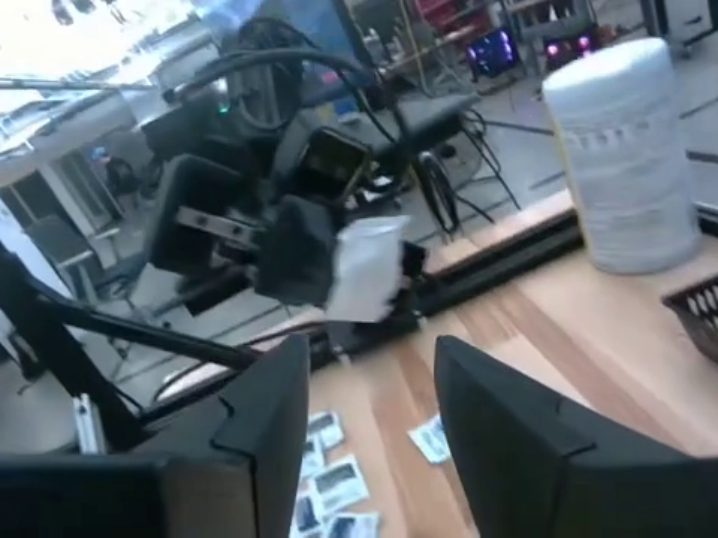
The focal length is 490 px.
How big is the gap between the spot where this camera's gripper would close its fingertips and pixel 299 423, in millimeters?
26

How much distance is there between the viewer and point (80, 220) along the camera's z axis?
3.562 metres

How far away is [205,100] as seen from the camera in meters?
0.317

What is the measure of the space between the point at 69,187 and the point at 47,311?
3.543 metres

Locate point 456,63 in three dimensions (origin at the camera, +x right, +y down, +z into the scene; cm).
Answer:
(91.3, -193.9, 465.3)

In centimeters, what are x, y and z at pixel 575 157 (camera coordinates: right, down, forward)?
(21.4, -11.1, 49.9)

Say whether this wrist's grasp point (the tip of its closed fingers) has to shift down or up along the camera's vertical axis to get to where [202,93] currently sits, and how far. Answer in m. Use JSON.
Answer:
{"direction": "up", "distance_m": 0.136}

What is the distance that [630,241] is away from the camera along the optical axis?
51.1 cm

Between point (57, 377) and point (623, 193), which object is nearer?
point (623, 193)

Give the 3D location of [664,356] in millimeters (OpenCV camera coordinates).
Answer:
(254, 73, 421)

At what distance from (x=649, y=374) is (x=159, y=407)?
0.577 metres

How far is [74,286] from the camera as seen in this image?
127.90 inches

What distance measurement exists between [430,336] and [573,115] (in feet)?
0.912

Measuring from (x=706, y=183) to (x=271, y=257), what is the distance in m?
2.584

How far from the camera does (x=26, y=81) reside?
3099 millimetres

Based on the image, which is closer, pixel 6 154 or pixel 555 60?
pixel 6 154

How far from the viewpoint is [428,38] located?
4.456 meters

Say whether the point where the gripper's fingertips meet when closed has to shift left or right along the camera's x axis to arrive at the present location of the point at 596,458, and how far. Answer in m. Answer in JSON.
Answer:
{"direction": "right", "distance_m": 0.025}

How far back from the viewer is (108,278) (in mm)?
3435

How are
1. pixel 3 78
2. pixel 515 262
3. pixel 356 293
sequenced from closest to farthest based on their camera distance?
pixel 356 293 < pixel 515 262 < pixel 3 78

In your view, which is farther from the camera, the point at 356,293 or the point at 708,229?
the point at 708,229

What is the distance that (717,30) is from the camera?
4016 mm

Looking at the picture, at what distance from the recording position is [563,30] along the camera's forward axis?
4.242 meters

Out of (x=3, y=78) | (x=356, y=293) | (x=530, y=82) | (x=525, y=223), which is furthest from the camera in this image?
(x=530, y=82)

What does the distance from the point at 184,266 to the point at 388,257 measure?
11.5 cm

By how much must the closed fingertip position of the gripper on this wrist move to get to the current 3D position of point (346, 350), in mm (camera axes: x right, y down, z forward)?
(-20, 83, 498)

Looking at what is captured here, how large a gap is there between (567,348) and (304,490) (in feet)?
0.924
